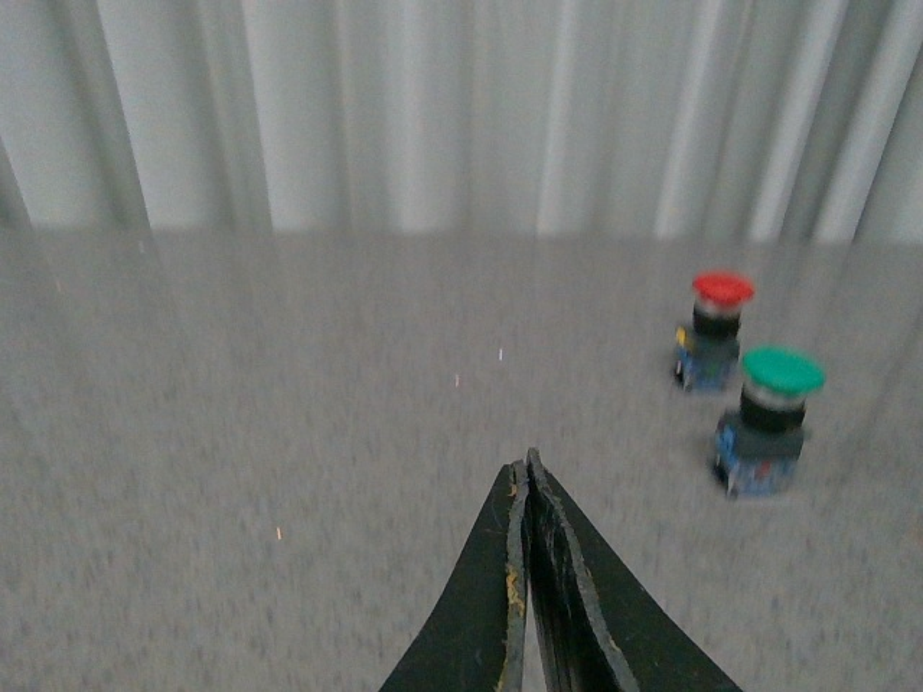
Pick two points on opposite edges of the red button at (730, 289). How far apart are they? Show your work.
Physical span ≈ 3.7 cm
Edges: (692, 286), (753, 292)
Span in pixels = √((753 − 692)² + (292 − 286)²) = 61 px
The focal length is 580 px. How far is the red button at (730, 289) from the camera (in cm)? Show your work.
Depth = focal length × physical span / span in pixels = 580 × 3.7 / 61 = 35.2 cm
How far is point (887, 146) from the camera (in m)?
0.637
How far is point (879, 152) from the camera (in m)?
0.634
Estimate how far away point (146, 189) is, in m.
0.674
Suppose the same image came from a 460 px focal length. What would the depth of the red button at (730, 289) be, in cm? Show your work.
Depth = focal length × physical span / span in pixels = 460 × 3.7 / 61 = 27.9 cm
